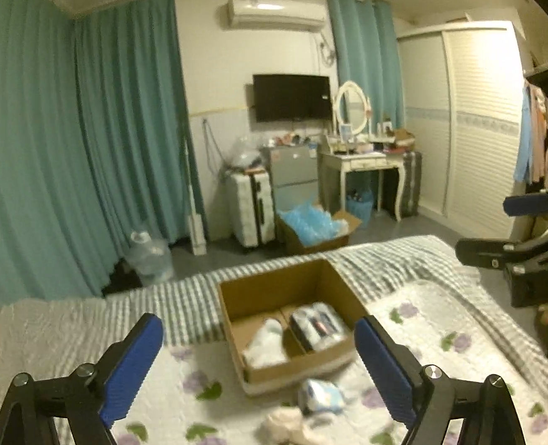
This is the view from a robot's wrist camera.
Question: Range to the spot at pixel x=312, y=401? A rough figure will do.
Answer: 30 centimetres

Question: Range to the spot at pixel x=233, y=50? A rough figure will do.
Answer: 182 centimetres

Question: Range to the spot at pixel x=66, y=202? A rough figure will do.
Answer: 127 centimetres

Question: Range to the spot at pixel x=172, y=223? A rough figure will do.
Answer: 220 centimetres

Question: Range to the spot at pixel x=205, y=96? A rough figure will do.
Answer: 190 centimetres

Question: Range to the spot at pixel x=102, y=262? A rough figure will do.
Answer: 167 centimetres

